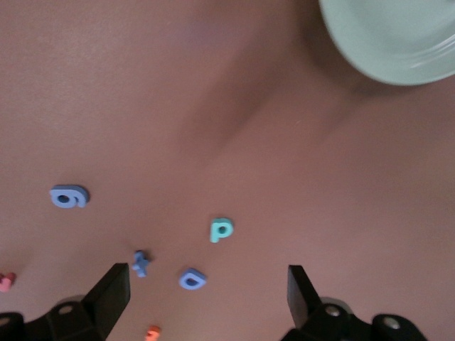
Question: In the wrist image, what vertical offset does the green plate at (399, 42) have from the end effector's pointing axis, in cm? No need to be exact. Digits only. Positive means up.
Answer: +16

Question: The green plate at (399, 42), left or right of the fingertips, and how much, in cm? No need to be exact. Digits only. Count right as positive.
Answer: +16

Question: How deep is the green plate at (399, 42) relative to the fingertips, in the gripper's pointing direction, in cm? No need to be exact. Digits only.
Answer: 10

